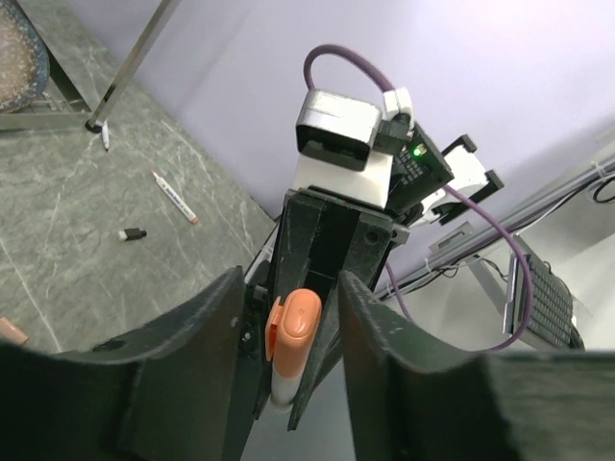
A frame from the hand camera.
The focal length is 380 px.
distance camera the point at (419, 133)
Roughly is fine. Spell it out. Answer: eleven inches
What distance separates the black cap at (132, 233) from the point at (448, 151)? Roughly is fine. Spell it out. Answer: eighteen inches
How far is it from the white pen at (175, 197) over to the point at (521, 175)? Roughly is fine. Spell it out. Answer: twenty-five inches
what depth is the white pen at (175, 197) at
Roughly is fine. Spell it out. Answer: twenty-five inches
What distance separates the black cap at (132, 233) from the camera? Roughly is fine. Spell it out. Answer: twenty inches
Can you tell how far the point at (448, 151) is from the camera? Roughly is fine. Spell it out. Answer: twenty inches
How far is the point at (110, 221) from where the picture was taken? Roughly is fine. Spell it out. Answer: twenty inches
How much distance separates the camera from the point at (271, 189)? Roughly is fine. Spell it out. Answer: thirty-three inches
